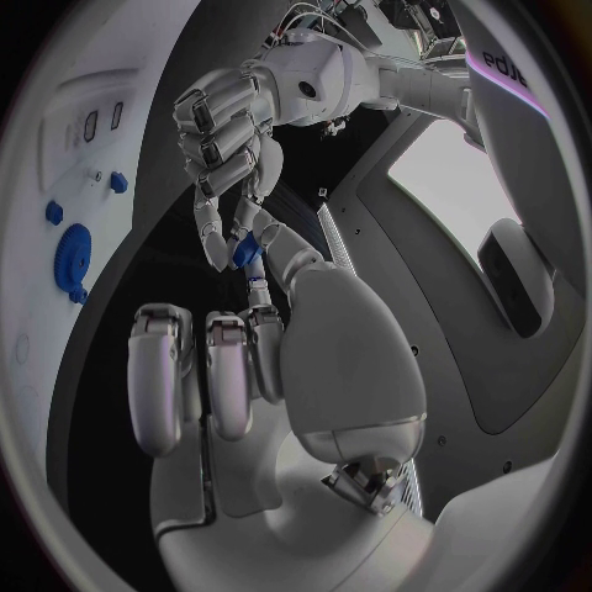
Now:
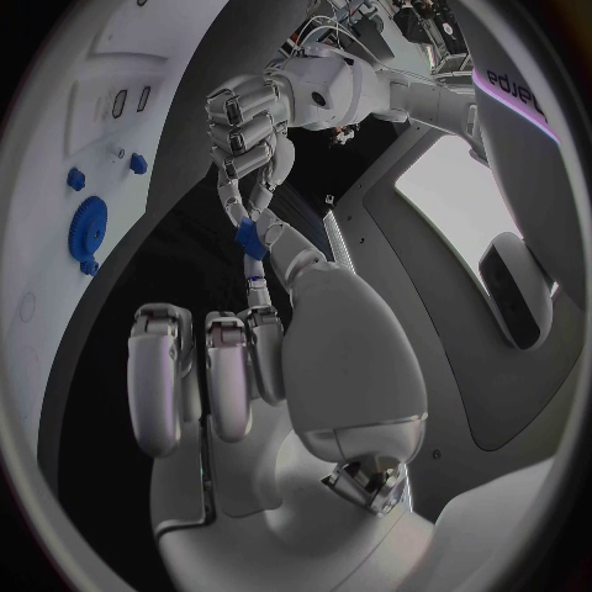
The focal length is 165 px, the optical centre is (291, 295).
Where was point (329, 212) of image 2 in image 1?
[323, 205]
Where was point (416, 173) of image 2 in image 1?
[409, 160]
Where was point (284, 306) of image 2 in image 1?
[283, 306]
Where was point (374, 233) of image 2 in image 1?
[369, 223]
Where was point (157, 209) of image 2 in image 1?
[145, 221]
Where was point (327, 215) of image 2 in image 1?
[321, 208]
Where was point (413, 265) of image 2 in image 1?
[410, 253]
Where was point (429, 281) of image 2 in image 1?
[427, 268]
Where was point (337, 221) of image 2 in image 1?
[331, 214]
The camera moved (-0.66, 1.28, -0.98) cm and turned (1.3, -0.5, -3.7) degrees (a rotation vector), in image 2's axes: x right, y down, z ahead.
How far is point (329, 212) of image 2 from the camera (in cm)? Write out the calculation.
Same point in image 1: (323, 205)
Lens distortion: too large to triangulate
Depth: about 279.1 cm
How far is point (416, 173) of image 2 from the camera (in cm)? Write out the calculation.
Same point in image 1: (409, 160)
Lens distortion: too large to triangulate
Depth: about 152.6 cm
